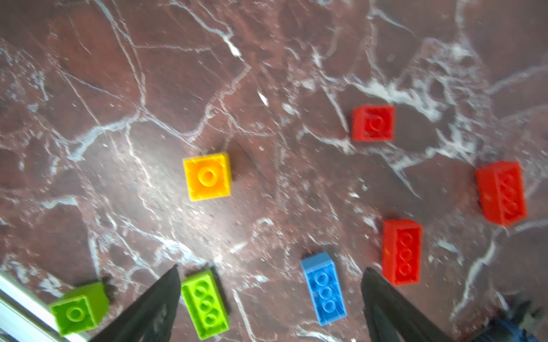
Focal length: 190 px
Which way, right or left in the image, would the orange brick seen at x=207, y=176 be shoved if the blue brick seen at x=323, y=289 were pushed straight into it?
left

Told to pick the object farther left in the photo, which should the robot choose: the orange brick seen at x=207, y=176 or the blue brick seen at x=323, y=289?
the orange brick

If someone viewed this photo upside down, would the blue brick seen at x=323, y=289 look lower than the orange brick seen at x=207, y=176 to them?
no

